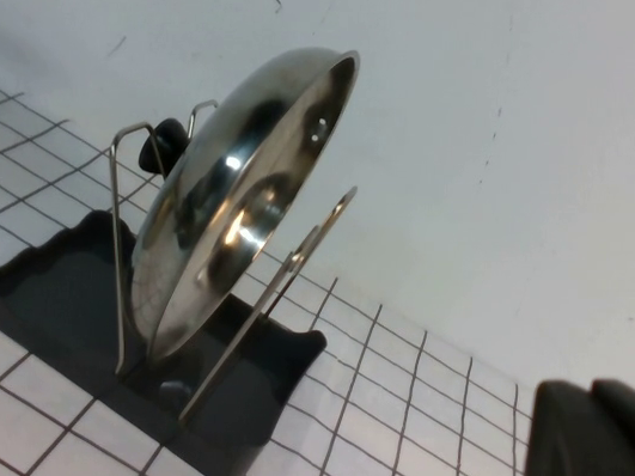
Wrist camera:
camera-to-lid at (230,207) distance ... 13.7 inches
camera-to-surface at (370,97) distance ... 24.2 inches
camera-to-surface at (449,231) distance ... 25.5 inches
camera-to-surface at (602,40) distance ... 21.7 inches
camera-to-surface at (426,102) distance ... 23.8 inches
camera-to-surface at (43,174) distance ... 23.6 inches
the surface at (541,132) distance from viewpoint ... 23.3 inches
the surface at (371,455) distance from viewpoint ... 20.2 inches
